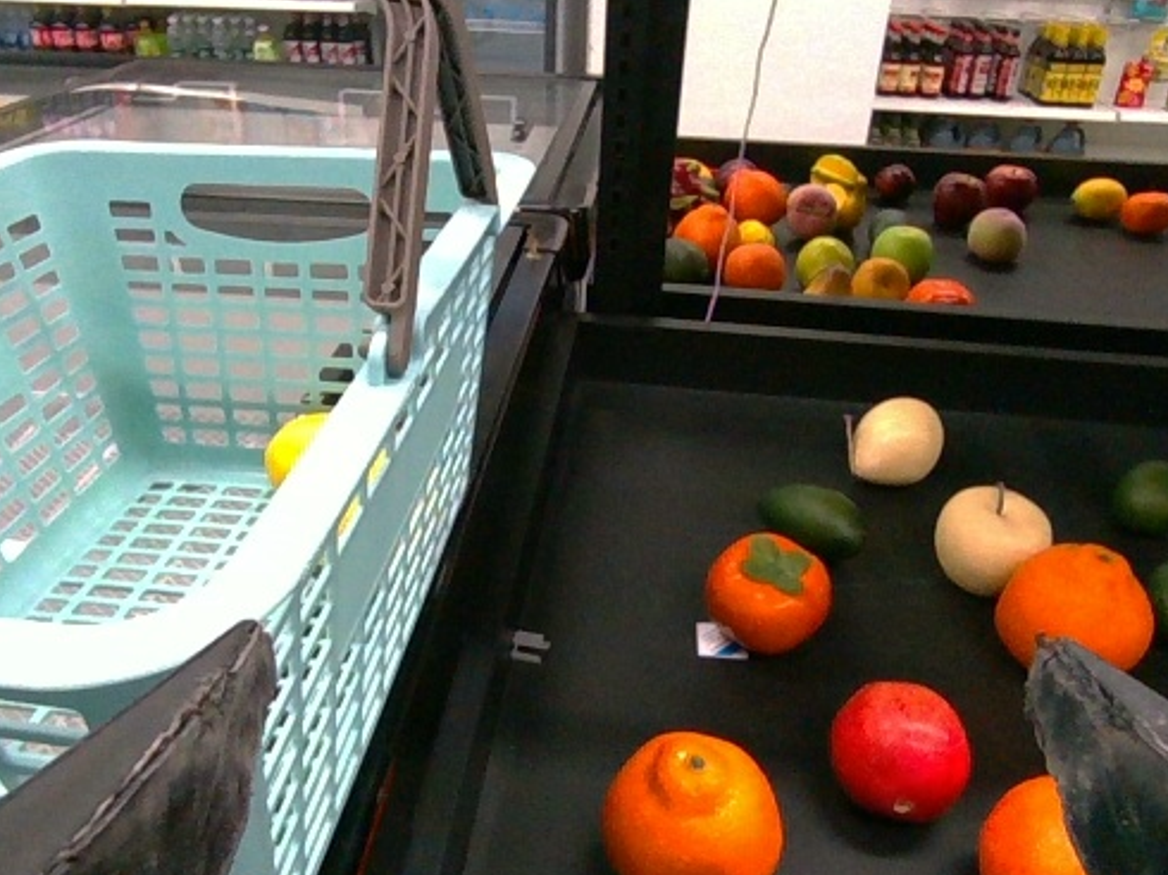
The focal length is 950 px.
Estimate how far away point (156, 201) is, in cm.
49.6
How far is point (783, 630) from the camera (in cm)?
64.3
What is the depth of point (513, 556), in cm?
64.2
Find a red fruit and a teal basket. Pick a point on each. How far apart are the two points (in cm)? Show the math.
Red fruit: at (902, 752), depth ~ 52.7 cm
Teal basket: at (22, 427), depth ~ 47.1 cm
Offset across the image ~ 49.2 cm
Depth offset = 52.7 - 47.1 = 5.6 cm
Straight-line distance = sqrt(offset across the image**2 + depth offset**2) = sqrt(49.2**2 + 5.6**2) = 49.5 cm
